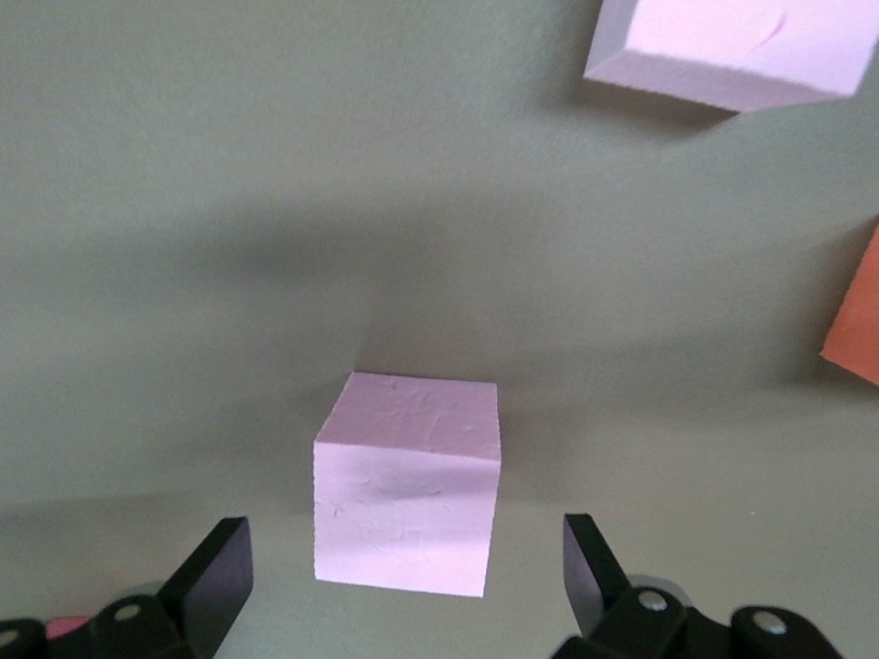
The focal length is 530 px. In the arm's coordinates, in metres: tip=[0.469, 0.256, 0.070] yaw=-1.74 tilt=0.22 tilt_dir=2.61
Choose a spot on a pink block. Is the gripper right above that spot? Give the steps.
Pink block: at (407, 446)
Where the gripper would land: (414, 489)
Offset right in the picture ~ -0.003 m
Offset up in the picture ~ 0.016 m
Picture right, in the arm's axes = (cos(yaw), sin(yaw)) = (cos(-1.74), sin(-1.74)) = (-0.168, -0.986)
Picture up, in the arm's axes = (-sin(yaw), cos(yaw)) = (0.986, -0.168)
Move = offset right * picture right + offset up * picture up = -0.003 * (-0.168, -0.986) + 0.016 * (0.986, -0.168) = (0.016, 0.000) m
Goal = tip + move = (0.469, 0.256) + (0.016, 0.000) = (0.485, 0.256) m
Length of the move = sqrt(0.016**2 + 0.000**2) = 0.016 m
Lined up (within 0.02 m)? 0.016 < 0.02, so yes
